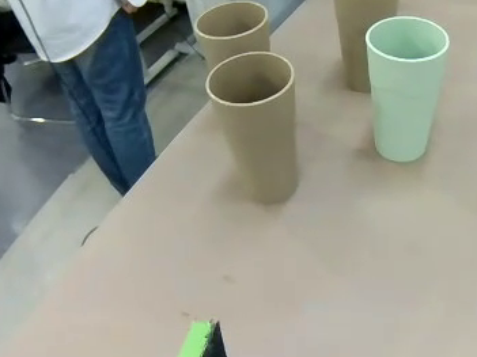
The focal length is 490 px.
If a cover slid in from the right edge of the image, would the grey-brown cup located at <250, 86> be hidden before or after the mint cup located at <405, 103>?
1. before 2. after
2.
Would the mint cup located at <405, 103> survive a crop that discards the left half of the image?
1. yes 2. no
1.
